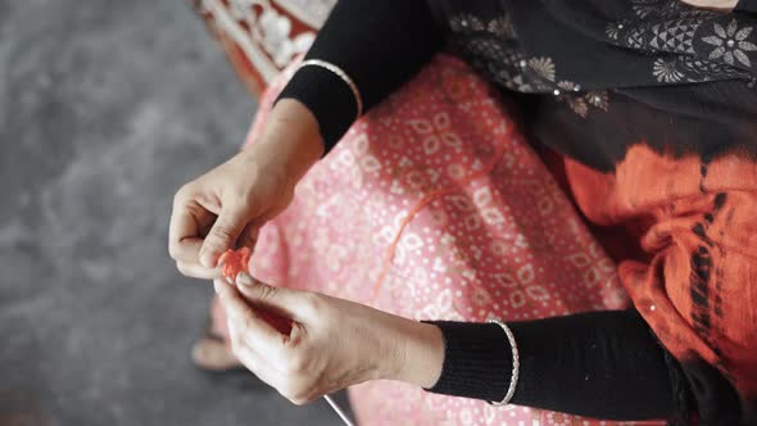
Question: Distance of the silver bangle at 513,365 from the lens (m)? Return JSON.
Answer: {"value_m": 0.808}

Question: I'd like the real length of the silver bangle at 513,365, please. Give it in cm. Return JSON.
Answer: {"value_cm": 6.5}

